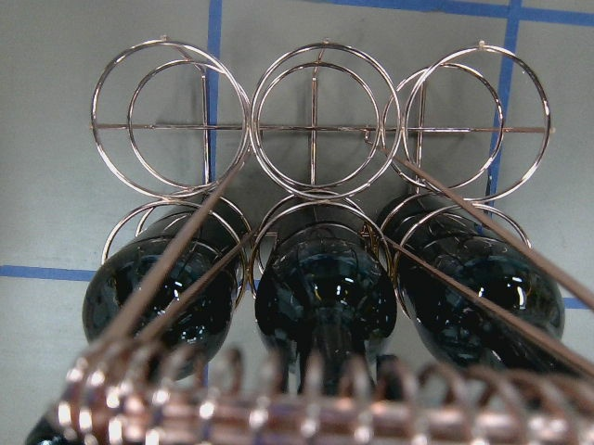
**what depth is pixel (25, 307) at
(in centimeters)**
About 37.1 centimeters

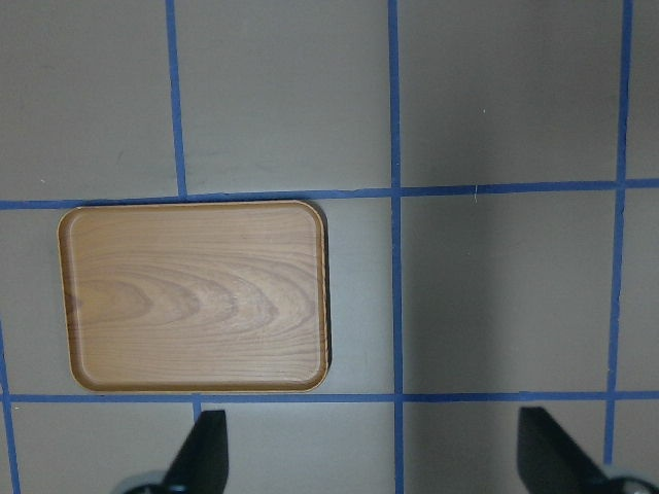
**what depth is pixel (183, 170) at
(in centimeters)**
About 54.0 centimeters

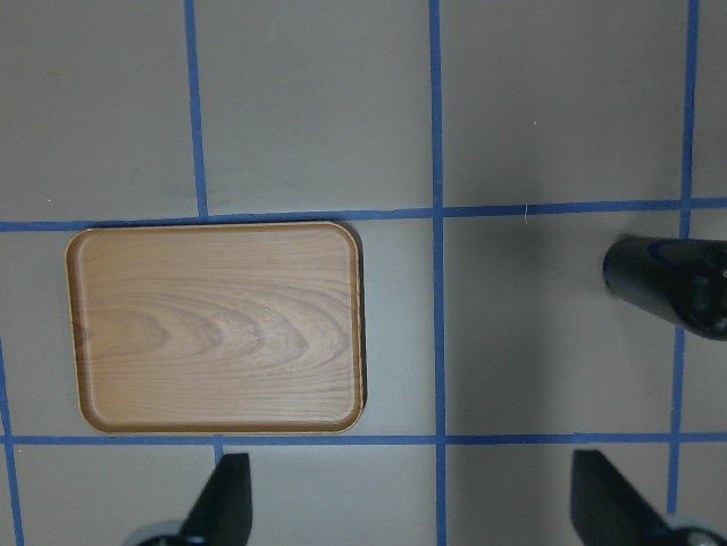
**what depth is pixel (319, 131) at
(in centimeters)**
About 52.8 centimeters

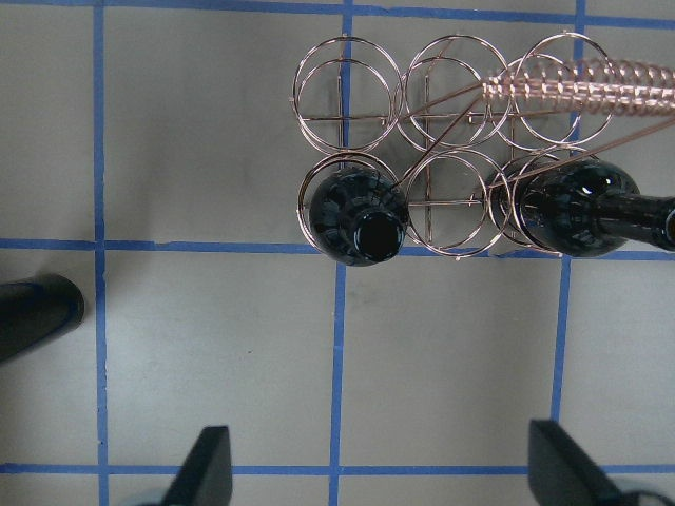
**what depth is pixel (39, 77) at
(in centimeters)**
About 47.3 centimeters

